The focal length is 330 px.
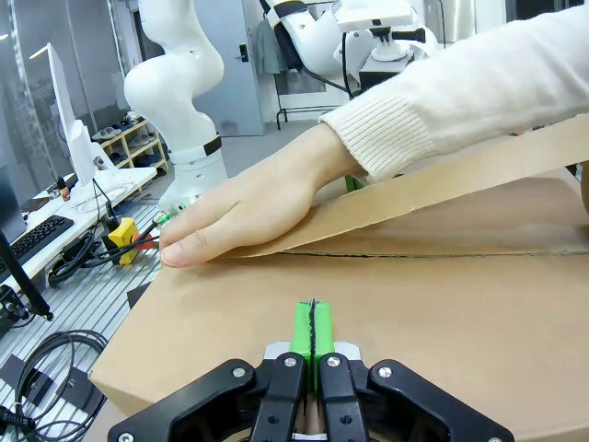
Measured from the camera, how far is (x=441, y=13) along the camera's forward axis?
120.14 inches

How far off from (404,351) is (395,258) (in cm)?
7.5

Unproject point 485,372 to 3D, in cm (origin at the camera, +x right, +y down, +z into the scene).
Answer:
(8.7, 6.5, 12.6)

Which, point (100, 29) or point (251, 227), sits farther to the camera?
point (100, 29)

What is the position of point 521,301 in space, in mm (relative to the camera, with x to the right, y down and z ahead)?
(127, 41, 156)

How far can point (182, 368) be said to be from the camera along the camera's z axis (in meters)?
0.155

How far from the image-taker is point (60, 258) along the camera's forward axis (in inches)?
27.03

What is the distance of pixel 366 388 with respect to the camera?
9.8 cm

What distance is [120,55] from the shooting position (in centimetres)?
288.8

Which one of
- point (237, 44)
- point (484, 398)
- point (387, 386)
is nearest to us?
point (387, 386)

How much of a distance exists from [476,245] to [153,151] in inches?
141.38

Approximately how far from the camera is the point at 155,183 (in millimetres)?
3158

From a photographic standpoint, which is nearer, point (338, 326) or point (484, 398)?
point (484, 398)

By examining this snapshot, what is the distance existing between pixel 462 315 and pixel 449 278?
31mm

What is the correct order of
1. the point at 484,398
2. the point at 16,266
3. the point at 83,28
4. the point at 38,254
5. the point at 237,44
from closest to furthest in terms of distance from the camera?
the point at 484,398
the point at 16,266
the point at 38,254
the point at 83,28
the point at 237,44

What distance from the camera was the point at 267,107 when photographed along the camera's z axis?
4.006 metres

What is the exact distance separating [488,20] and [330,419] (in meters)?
4.452

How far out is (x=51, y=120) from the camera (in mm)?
2223

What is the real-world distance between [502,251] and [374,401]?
0.514ft

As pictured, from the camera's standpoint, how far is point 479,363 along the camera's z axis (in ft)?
0.431

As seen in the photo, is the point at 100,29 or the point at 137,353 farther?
the point at 100,29

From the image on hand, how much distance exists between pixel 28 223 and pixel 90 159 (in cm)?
38.8

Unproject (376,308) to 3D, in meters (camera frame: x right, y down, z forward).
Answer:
(0.044, 0.042, 0.175)
